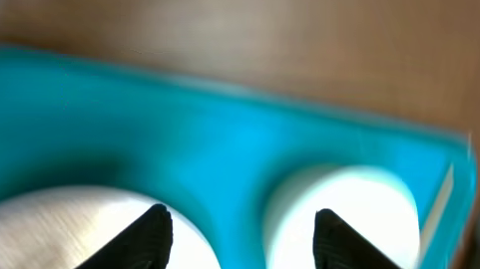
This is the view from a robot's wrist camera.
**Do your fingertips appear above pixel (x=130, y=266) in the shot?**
yes

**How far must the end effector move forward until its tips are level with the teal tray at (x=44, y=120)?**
about 96 millimeters

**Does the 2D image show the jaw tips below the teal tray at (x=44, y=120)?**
yes

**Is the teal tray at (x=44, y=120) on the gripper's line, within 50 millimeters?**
no

